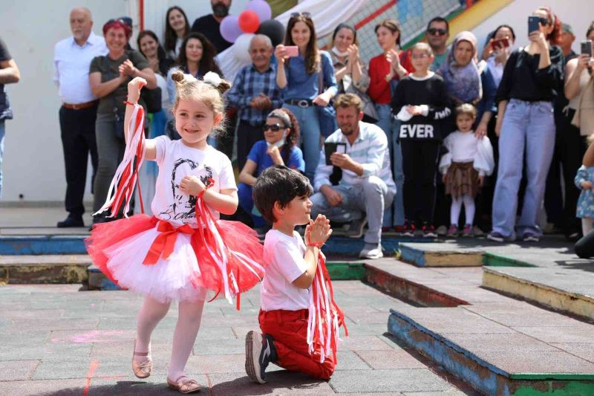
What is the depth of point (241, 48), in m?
8.242
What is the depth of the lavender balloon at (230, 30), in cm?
845.3
